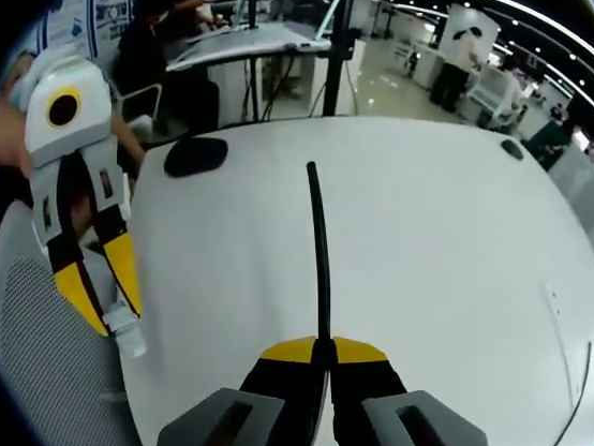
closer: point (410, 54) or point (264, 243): point (264, 243)
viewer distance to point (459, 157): 14.7in
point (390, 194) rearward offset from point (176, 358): 5.1in
